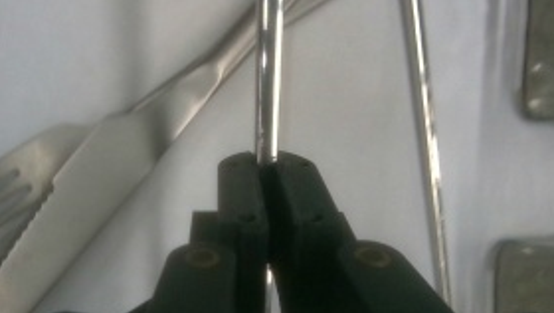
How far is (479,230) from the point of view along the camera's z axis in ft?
0.690

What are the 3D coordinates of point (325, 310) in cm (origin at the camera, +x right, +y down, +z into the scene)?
(0.8, 2.6, 7.5)

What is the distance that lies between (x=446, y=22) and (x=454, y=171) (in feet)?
0.216

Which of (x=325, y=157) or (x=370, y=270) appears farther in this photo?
(x=325, y=157)

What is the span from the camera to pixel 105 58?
0.135 m

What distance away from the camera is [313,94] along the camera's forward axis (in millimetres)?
170

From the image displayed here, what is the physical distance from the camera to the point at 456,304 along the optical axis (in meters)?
0.204

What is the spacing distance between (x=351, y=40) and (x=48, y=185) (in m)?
0.125

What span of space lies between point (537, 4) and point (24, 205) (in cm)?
23.0

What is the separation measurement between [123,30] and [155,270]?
81 millimetres

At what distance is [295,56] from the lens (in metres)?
0.166

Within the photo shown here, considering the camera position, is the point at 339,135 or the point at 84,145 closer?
the point at 84,145

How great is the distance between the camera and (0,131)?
12.1 cm

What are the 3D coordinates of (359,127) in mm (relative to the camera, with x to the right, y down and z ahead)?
(33, -12, 180)

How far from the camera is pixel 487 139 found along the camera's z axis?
212mm

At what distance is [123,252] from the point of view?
139mm

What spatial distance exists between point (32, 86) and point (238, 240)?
0.093m

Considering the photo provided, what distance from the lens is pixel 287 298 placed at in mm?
76

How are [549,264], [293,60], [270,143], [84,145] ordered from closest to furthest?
[270,143]
[84,145]
[293,60]
[549,264]

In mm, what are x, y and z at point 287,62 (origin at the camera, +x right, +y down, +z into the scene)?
(4, -36, 165)

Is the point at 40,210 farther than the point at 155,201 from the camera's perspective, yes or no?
No

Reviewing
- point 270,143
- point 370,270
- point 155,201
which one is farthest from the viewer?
point 155,201

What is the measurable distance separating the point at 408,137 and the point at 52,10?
0.146 m
